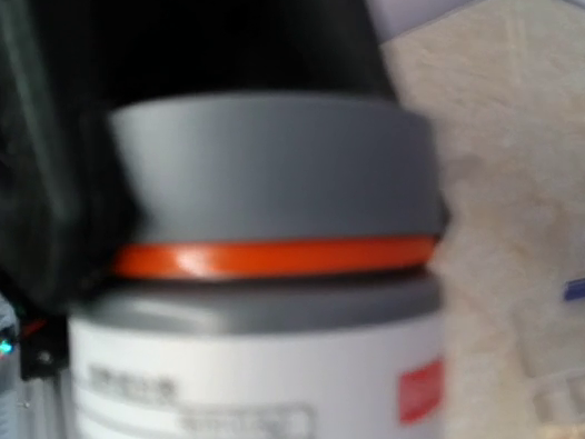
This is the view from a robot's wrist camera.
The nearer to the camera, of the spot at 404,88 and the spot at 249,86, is the spot at 249,86.
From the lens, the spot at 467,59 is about sixty-seven centimetres away.
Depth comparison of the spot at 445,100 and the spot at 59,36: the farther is the spot at 445,100.
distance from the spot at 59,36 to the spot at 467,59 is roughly sixty-eight centimetres
